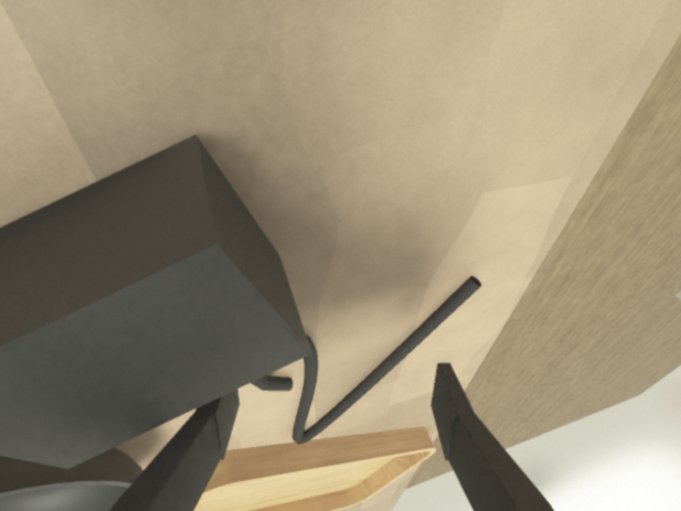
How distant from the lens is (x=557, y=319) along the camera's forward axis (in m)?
2.083

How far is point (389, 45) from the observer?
0.294 feet

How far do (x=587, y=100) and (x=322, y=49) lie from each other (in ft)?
0.288

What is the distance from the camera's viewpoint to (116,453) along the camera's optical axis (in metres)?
0.155

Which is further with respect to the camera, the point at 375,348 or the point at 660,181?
the point at 660,181

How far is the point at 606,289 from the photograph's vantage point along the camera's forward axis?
6.591 feet

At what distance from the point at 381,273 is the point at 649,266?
2.379 m

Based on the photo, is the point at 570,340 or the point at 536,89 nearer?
the point at 536,89

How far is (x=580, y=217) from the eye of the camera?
55.91 inches

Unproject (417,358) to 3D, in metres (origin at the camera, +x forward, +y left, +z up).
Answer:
(0.220, -0.043, -0.057)

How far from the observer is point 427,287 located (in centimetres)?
17.0

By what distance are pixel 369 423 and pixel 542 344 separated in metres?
2.361

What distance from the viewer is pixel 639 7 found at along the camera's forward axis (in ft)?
0.342

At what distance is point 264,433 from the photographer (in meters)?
0.224

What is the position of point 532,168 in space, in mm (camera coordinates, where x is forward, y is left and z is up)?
(137, -66, 30)

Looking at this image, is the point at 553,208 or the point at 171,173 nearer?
the point at 171,173

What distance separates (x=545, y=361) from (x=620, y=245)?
1.133 meters

